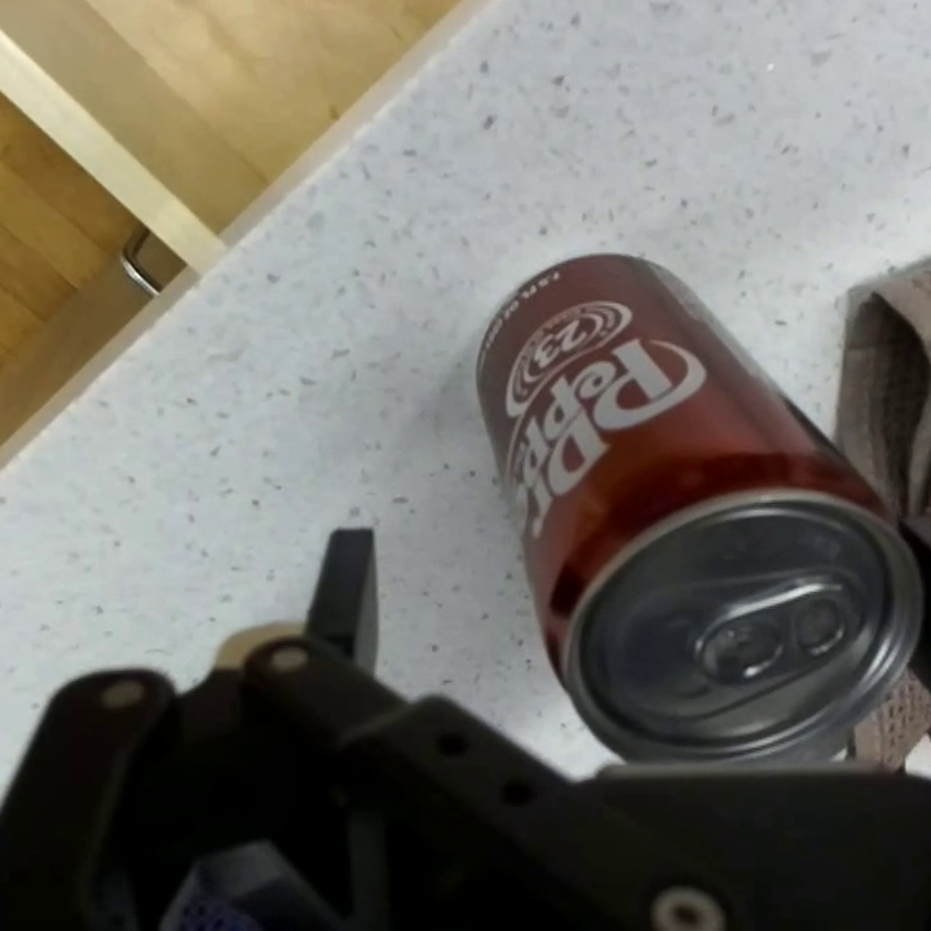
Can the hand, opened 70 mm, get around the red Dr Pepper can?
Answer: Yes
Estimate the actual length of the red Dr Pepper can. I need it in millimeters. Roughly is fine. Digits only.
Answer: 106
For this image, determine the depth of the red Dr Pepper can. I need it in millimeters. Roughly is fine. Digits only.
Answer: 132
